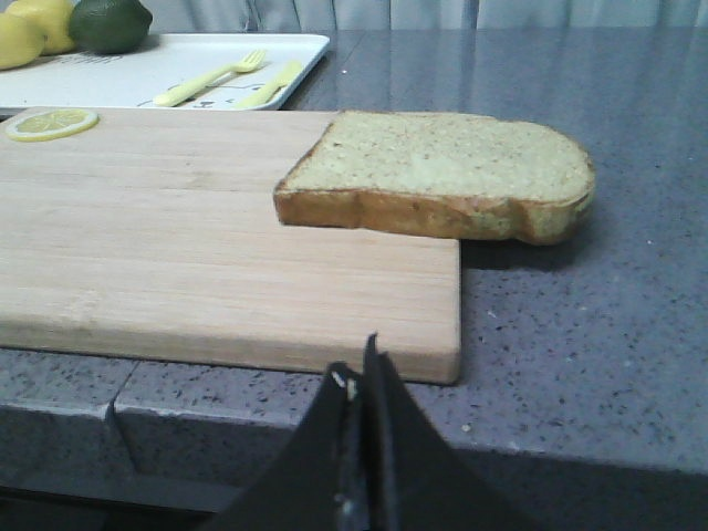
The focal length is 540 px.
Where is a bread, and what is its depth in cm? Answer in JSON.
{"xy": [444, 176], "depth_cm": 25.5}
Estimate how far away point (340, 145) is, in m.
0.291
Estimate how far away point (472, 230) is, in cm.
23.7
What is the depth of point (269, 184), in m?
0.297
